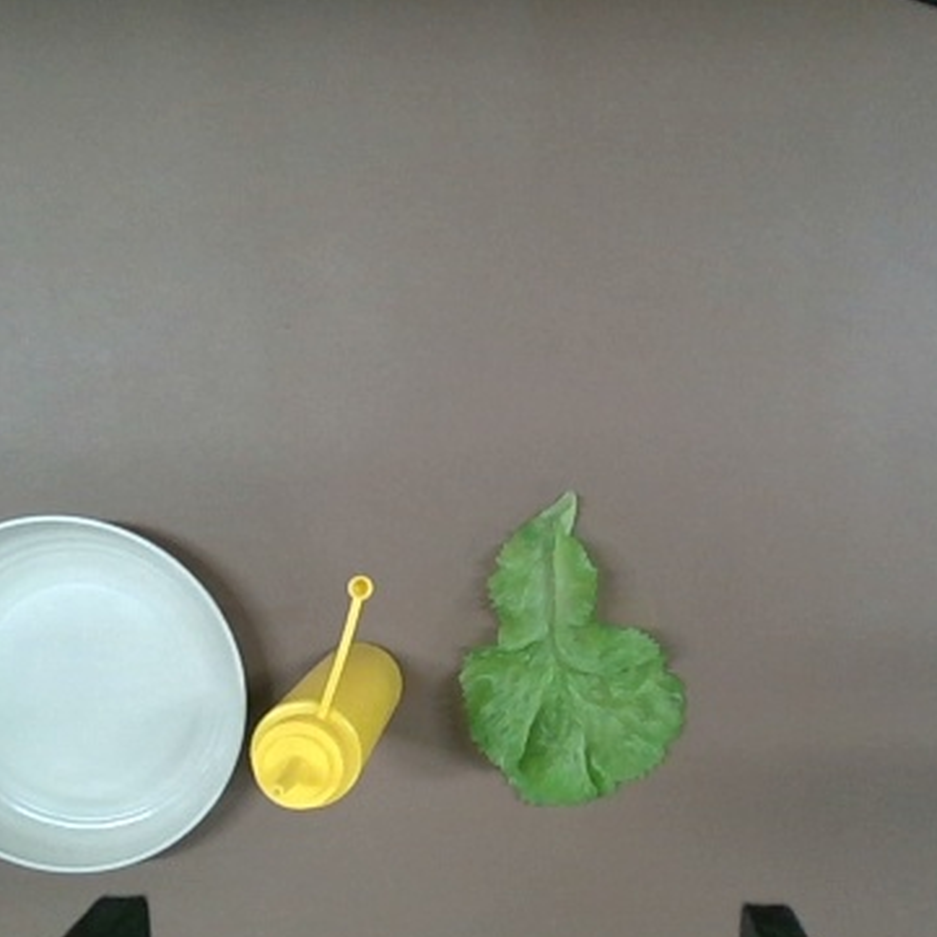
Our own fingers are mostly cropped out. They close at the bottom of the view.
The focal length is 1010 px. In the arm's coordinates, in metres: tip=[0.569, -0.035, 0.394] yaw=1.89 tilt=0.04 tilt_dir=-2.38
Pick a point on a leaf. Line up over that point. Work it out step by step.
Leaf: at (574, 699)
Spot straight below the gripper: (506, 615)
Gap right in the picture: about 0.036 m
Gap up in the picture: about -0.046 m
Picture right, in the arm's axes = (cos(yaw), sin(yaw)) = (cos(1.89), sin(1.89)) = (-0.314, 0.949)
Picture up, in the arm's axes = (-sin(yaw), cos(yaw)) = (-0.949, -0.314)
Move = gap right * picture right + gap up * picture up = 0.036 * (-0.314, 0.949) + (-0.046) * (-0.949, -0.314) = (0.032, 0.049) m
Goal = tip + move = (0.569, -0.035) + (0.032, 0.049) = (0.601, 0.014) m
Length of the move = sqrt(0.032^2 + 0.049^2) = 0.059 m
Lined up to begin with (within 0.02 m)? 0.059 >= 0.02, so no
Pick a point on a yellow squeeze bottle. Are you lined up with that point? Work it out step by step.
Yellow squeeze bottle: at (315, 741)
Spot straight below the gripper: (506, 615)
Gap right in the picture: about -0.076 m
Gap up in the picture: about -0.033 m
Picture right, in the arm's axes = (cos(yaw), sin(yaw)) = (cos(1.89), sin(1.89)) = (-0.314, 0.949)
Picture up, in the arm's axes = (-sin(yaw), cos(yaw)) = (-0.949, -0.314)
Move = gap right * picture right + gap up * picture up = -0.076 * (-0.314, 0.949) + (-0.033) * (-0.949, -0.314) = (0.055, -0.062) m
Goal = tip + move = (0.569, -0.035) + (0.055, -0.062) = (0.624, -0.097) m
Length of the move = sqrt(0.055^2 + (-0.062)^2) = 0.083 m
Lined up (within 0.02 m)? 0.083 >= 0.02, so no
